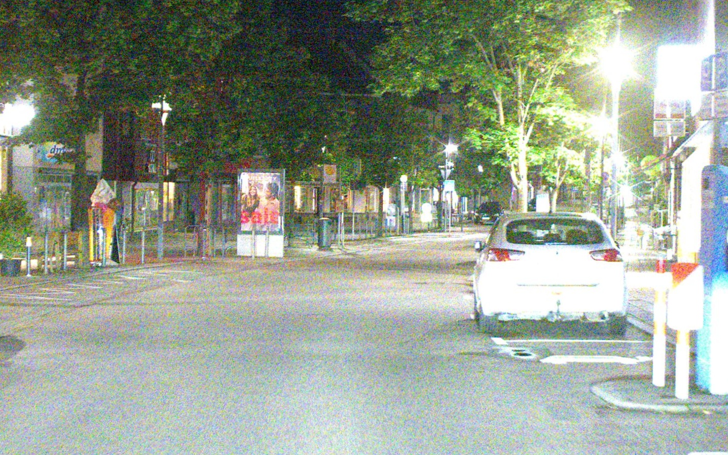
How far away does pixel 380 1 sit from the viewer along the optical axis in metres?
36.9

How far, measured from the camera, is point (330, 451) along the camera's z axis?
1100 centimetres

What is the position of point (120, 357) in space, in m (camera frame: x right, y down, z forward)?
(-2.48, 1.32, 17.83)

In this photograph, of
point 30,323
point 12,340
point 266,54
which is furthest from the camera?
point 266,54

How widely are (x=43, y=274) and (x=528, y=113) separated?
11303 mm

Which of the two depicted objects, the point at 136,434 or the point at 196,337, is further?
the point at 196,337

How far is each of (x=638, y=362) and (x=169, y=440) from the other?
686 centimetres

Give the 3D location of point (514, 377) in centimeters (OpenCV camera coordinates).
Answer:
(134, 133, 1568)

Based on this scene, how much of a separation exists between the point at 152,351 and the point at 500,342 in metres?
3.84

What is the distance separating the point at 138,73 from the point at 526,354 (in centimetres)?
2620

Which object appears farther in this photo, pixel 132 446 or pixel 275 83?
pixel 275 83

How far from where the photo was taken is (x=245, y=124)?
2010 inches

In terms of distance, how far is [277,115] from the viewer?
52.9 metres

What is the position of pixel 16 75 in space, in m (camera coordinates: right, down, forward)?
(-7.09, -3.08, 35.68)

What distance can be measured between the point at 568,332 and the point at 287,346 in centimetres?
368

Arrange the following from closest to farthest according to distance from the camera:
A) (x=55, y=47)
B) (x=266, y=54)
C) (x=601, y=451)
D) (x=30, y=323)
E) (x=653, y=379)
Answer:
(x=601, y=451)
(x=653, y=379)
(x=30, y=323)
(x=55, y=47)
(x=266, y=54)

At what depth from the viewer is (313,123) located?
64035mm

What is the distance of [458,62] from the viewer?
121 ft

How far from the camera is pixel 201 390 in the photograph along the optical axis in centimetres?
1453

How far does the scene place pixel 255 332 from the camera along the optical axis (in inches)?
833

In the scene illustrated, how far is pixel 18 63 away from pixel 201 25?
152 inches

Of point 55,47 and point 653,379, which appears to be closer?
point 653,379

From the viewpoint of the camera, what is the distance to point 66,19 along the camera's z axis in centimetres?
3853
